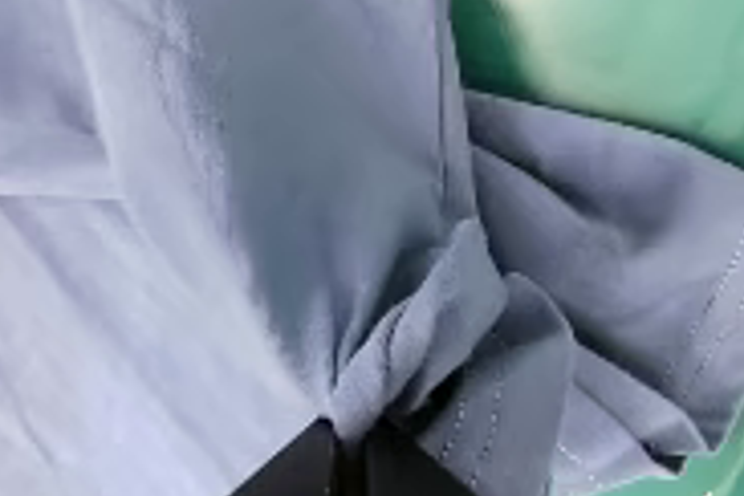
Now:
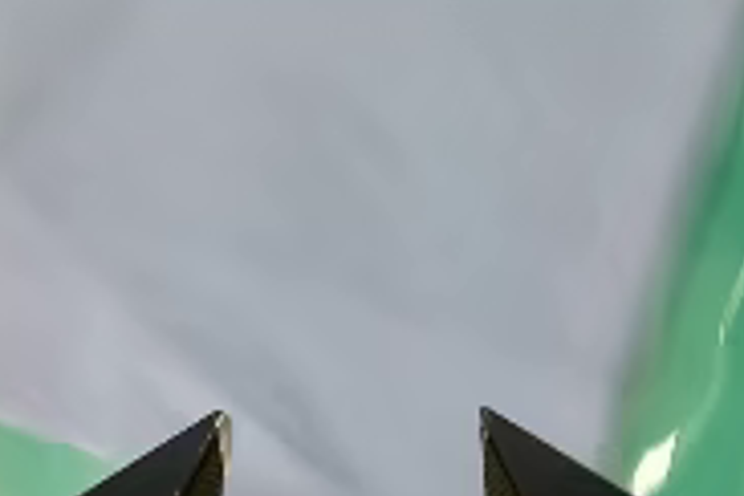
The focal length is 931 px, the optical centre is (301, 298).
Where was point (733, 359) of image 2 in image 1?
out of view
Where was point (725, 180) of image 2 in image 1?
out of view
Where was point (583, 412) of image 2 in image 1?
out of view
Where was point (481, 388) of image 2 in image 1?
out of view
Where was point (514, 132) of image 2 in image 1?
out of view
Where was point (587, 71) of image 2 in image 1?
out of view
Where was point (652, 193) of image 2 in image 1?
out of view
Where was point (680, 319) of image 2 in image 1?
out of view
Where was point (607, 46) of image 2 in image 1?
out of view
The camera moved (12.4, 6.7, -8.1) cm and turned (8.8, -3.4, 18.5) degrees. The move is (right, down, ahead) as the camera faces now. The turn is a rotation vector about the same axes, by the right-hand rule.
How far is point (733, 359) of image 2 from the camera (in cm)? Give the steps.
Same point in image 1: out of view, so can't triangulate
Estimated depth ≈ 30.1 cm
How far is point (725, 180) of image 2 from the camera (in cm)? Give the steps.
Same point in image 1: out of view, so can't triangulate
Estimated depth ≈ 28.7 cm
